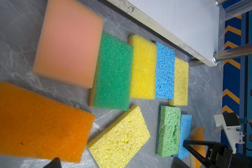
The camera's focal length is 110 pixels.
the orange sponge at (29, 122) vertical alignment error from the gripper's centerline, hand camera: up by 0.7 centimeters
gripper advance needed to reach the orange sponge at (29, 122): 4.5 centimeters
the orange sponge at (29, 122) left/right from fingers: left by 9.9 centimeters
